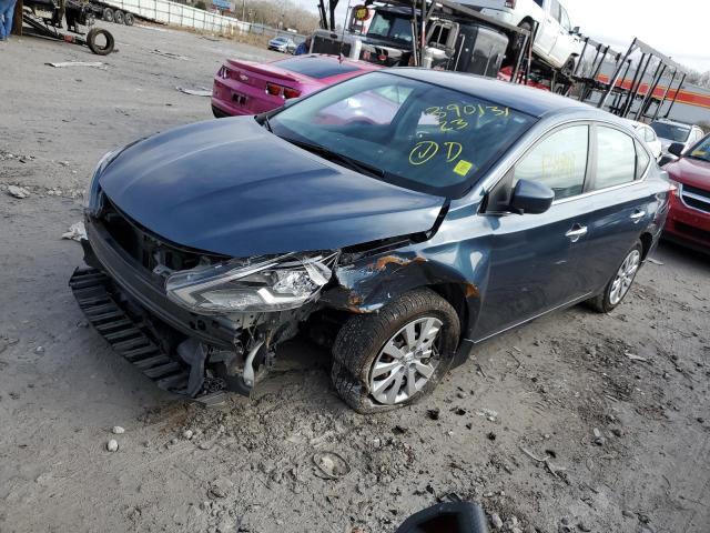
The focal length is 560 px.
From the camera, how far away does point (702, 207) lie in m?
7.32

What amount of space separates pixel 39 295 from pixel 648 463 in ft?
12.2

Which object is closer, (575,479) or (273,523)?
(273,523)

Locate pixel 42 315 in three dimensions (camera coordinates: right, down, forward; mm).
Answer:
(-1810, 286, 3268)

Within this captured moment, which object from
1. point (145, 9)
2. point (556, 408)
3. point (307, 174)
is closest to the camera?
point (307, 174)

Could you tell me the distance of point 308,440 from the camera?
279cm

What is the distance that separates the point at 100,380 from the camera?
288 cm

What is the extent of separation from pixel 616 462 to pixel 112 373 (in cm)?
279

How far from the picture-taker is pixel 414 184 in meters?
3.04

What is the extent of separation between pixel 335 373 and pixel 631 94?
59.3 feet

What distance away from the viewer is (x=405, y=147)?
3332 mm

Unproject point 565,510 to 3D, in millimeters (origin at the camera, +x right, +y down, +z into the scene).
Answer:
(1020, 1181, 2734)

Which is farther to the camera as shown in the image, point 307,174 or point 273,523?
point 307,174

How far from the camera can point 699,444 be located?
349 cm

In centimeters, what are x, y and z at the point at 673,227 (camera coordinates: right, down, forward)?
(431, -53, 761)

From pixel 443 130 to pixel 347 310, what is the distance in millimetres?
1371

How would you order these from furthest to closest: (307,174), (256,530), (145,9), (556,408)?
(145,9) > (556,408) > (307,174) > (256,530)

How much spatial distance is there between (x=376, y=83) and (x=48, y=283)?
2.57 meters

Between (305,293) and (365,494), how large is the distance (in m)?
0.95

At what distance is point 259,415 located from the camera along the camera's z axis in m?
2.87

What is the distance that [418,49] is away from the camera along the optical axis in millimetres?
10328

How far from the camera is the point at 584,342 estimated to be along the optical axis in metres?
4.54

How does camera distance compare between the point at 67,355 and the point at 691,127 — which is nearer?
the point at 67,355
